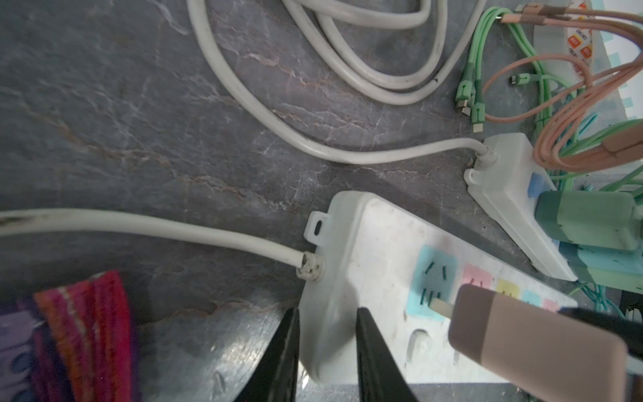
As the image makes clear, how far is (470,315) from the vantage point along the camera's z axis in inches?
3.44

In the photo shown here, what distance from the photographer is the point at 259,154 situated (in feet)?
0.34

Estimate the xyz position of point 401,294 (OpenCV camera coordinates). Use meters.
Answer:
(0.037, 0.045, 0.109)

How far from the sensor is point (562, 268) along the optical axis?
22.0cm

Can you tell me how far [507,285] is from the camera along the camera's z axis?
0.16 meters

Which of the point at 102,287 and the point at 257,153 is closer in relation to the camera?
the point at 102,287

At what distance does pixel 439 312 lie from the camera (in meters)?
0.12

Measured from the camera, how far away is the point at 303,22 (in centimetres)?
10.8

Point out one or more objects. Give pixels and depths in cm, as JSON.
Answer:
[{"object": "green plug", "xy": [587, 218], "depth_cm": 15.5}, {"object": "blue socket", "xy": [434, 274], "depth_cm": 12.1}]

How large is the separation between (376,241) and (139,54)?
0.12 m

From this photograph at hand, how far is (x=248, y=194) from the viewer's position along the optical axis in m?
0.10

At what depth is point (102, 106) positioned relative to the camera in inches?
3.09

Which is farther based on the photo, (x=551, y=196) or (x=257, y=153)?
(x=551, y=196)

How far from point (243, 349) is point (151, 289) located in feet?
0.15

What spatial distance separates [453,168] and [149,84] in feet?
0.63

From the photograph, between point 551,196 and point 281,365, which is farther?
point 551,196

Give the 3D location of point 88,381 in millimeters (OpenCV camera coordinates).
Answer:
(-70, 52, 67)

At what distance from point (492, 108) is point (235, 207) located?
0.23 m
